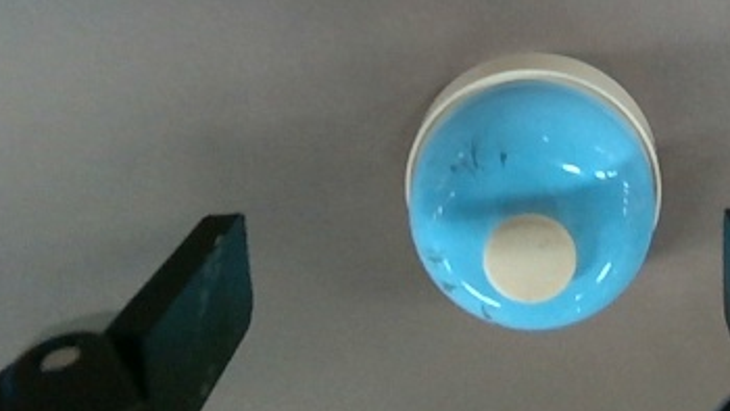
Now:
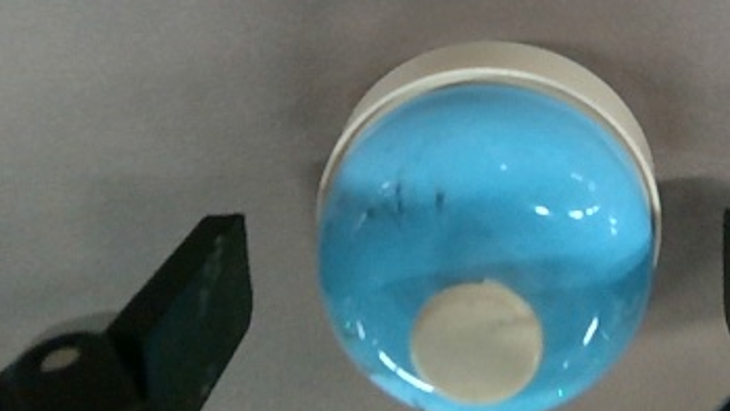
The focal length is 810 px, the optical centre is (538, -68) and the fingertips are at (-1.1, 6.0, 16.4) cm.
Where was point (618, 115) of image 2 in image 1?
[627, 106]
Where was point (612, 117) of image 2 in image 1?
[622, 107]
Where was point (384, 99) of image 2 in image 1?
[457, 94]
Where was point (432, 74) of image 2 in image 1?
[491, 75]
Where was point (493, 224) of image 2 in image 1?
[540, 178]
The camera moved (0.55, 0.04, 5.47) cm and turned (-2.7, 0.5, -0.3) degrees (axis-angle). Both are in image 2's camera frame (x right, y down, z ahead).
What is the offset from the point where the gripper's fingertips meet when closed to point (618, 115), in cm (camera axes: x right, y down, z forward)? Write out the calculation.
Match in image 1: (627, 106)
Lens distortion: small
Without the rotation = (627, 106) rotated by (2.7, -0.5, 0.3) degrees = (618, 67)
Shift in y = 67 - 115 = -48 px
Pixels from centre = 67 - (-68) = 135 px
Depth = (focal length · move down - pixels from centre · move ahead) / shift = (810 · 0.04 - 135 · 5.47) / (-48) = (32.4 - 738.45) / (-48) = -706.05 / (-48) = 14.7 cm
Right of the camera = (x - centre x) · depth / focal length = (618 - 538) · 14.7 / 810 = 1.5 cm
Down from the camera = (y - centre y) · depth / focal length = (115 - (-68)) · 14.7 / 810 = 3.3 cm
Offset = (right, down, depth) - fingertips = (1.5, 3.3, 14.7) - (-1.1, 6.0, 16.4) = (2.6, -2.7, -1.7) cm
Between the fingers? no
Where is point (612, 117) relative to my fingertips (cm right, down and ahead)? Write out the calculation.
Match in image 1: (622, 107)
Lens distortion: small
Without the rotation = (622, 107) rotated by (2.7, -0.5, 0.3) degrees = (613, 68)
Shift in y = 68 - 117 = -49 px
Pixels from centre = 68 - (-68) = 136 px
Depth = (focal length · move down - pixels from centre · move ahead) / shift = (810 · 0.04 - 136 · 5.47) / (-49) = (32.4 - 743.92) / (-49) = -711.52 / (-49) = 14.5 cm
Right of the camera = (x - centre x) · depth / focal length = (612 - 538) · 14.5 / 810 = 1.3 cm
Down from the camera = (y - centre y) · depth / focal length = (117 - (-68)) · 14.5 / 810 = 3.3 cm
Offset = (right, down, depth) - fingertips = (1.3, 3.3, 14.5) - (-1.1, 6.0, 16.4) = (2.4, -2.7, -1.9) cm
Between the fingers? no
